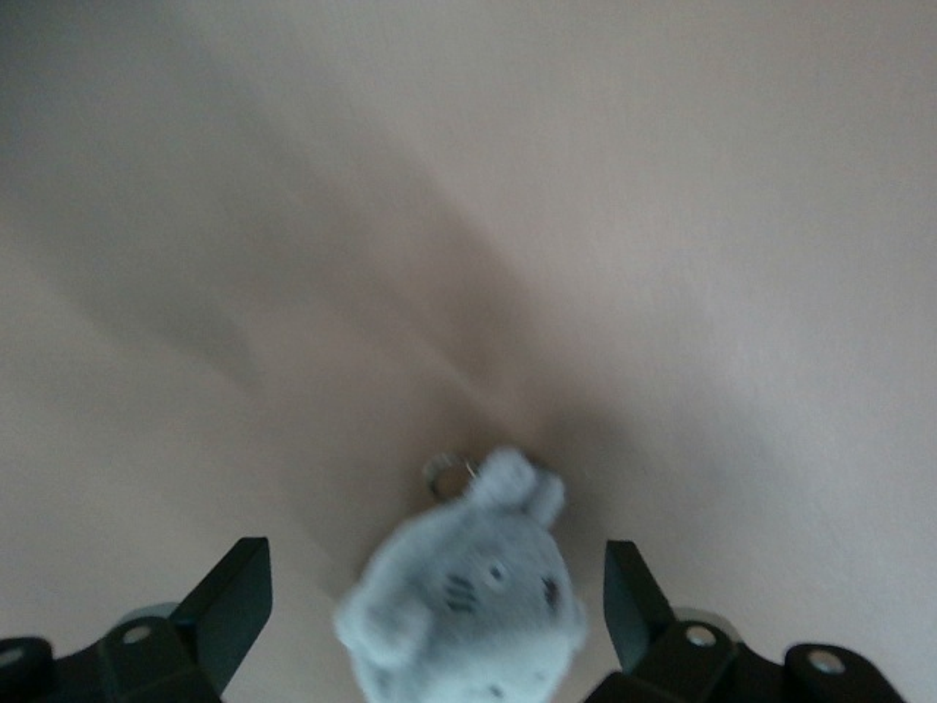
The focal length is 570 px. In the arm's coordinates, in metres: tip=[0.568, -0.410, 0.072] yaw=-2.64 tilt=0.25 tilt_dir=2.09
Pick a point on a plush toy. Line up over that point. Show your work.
Plush toy: pixel (463, 611)
Spot straight below the gripper: (446, 449)
Gap right in the picture ≈ 0.007 m
Gap up in the picture ≈ -0.028 m
Picture right, in the arm's axes = (cos(yaw), sin(yaw)) = (cos(-2.64), sin(-2.64)) = (-0.877, -0.481)
Picture up, in the arm's axes = (-sin(yaw), cos(yaw)) = (0.481, -0.877)
Move = gap right · picture right + gap up · picture up = 0.007 · (-0.877, -0.481) + (-0.028) · (0.481, -0.877) = (-0.020, 0.021) m
New position = tip + move = (0.568, -0.410) + (-0.020, 0.021) = (0.548, -0.389) m
Length of the move = √((-0.020)² + 0.021²) = 0.029 m
Already lined up (within 0.02 m)? 0.029 ≥ 0.02, so no
